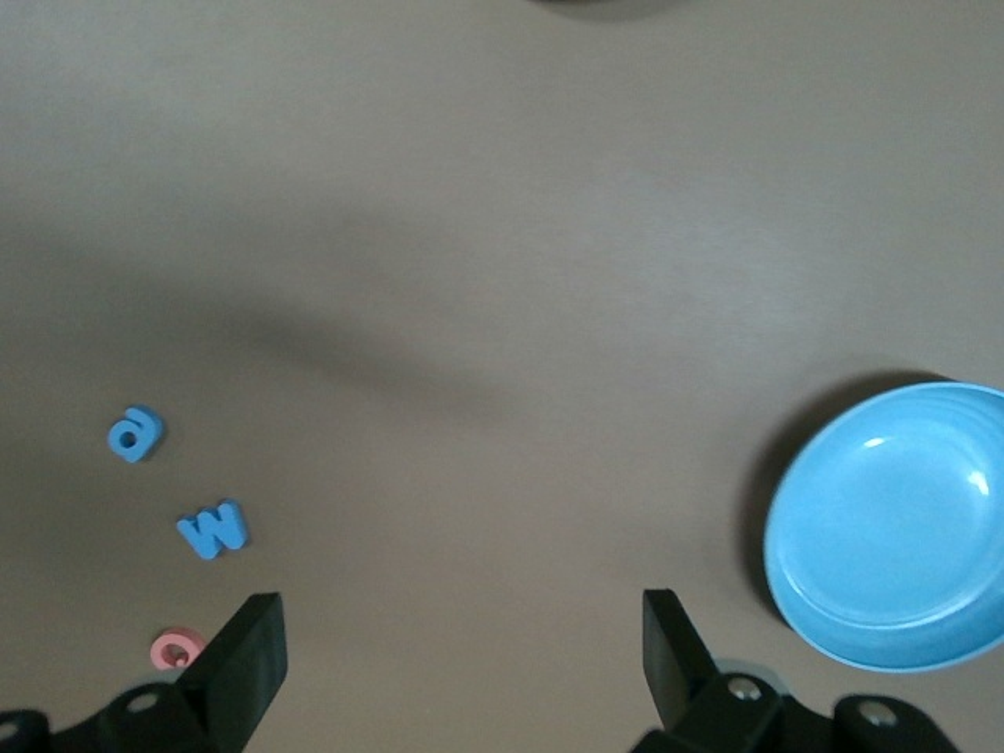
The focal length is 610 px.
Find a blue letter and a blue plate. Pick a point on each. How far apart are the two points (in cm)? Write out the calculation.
Blue letter: at (214, 529), depth ≈ 38.8 cm
Blue plate: at (883, 548), depth ≈ 40.5 cm
Difference across the image ≈ 44.2 cm
Depth difference = 40.5 − 38.8 = 1.7 cm
Total distance = √(difference across the image² + depth difference²) = √(44.2² + 1.7²) = 44.2 cm
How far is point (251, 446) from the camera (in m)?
0.38
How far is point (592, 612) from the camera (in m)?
0.41
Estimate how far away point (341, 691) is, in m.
0.42
